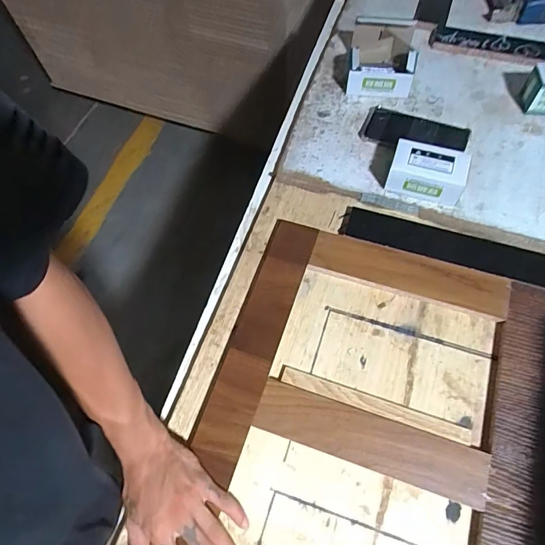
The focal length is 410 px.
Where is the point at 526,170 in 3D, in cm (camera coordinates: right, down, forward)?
(41.3, -16.6, 66.4)

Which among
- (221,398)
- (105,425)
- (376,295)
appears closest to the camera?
(105,425)

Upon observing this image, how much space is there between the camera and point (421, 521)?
0.46 m

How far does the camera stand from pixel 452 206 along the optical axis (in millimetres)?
627

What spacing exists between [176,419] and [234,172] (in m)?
1.39

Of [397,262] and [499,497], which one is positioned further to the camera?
[397,262]

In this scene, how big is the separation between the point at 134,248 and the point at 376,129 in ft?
4.71

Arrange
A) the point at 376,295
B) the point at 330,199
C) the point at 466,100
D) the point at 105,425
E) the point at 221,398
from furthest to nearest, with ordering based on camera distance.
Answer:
the point at 466,100
the point at 330,199
the point at 376,295
the point at 221,398
the point at 105,425

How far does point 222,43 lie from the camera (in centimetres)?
128.5

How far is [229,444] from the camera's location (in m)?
0.49

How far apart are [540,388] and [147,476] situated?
1.544 ft

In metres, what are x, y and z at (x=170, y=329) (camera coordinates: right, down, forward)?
(-0.487, 0.271, 1.953)

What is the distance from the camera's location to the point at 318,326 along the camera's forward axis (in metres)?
0.56

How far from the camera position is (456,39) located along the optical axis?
789mm

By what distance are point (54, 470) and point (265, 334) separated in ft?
0.96

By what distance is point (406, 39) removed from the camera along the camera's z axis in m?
0.73

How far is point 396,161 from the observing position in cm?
61.1

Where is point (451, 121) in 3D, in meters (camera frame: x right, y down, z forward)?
(0.311, -0.261, 0.710)

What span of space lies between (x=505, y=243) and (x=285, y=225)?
322mm

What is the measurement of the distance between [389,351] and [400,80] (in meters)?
0.47

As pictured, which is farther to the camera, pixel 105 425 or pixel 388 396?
pixel 388 396

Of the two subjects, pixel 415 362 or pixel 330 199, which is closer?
pixel 415 362

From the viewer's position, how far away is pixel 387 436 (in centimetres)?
47.9
